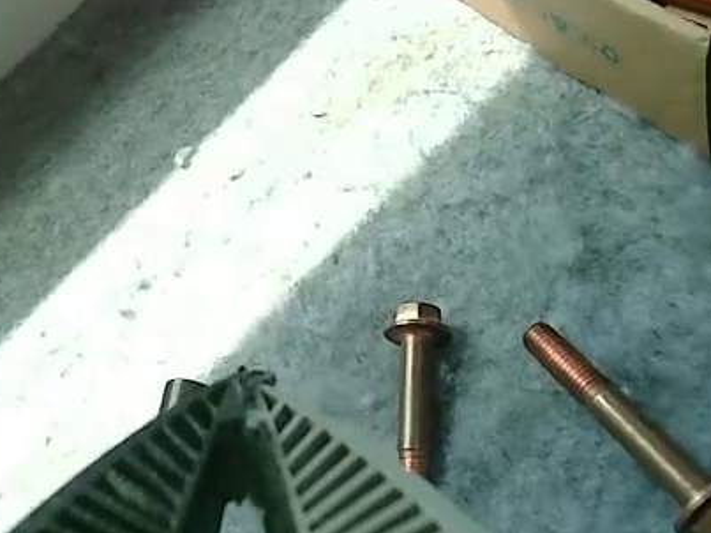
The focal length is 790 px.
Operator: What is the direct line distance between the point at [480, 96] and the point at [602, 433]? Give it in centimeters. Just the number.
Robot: 13.5
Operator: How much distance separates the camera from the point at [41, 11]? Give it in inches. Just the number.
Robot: 17.6
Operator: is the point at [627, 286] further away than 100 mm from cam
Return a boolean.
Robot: True
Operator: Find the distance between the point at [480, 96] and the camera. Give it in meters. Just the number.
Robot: 0.301
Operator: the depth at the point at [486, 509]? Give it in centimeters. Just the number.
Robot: 22.4
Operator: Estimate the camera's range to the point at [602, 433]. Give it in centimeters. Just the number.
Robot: 22.3
